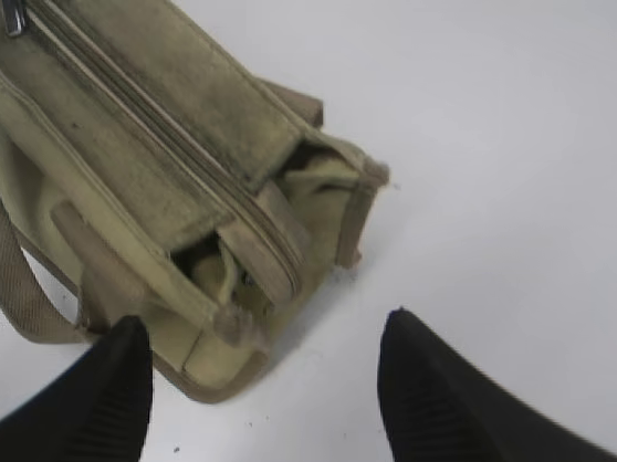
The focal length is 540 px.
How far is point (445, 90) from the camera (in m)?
0.430
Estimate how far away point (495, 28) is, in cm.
45.1
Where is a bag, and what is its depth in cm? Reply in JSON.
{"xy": [101, 140], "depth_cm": 21.1}
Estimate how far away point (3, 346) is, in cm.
35.4
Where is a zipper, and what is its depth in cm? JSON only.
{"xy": [66, 30], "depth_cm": 23.2}
